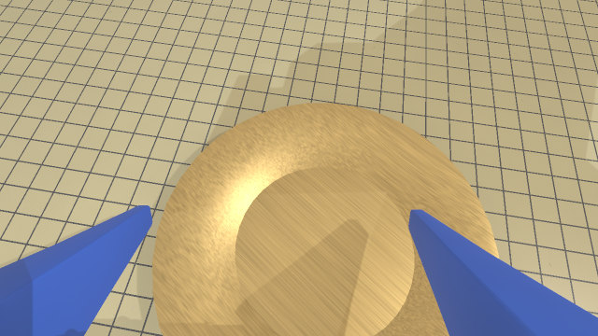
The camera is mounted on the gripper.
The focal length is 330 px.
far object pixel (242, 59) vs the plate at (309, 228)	pixel (242, 59)
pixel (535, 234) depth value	15.7 centimetres
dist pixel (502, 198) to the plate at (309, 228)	9.7 centimetres
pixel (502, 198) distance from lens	16.5 centimetres
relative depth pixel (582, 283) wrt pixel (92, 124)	-3.1 centimetres
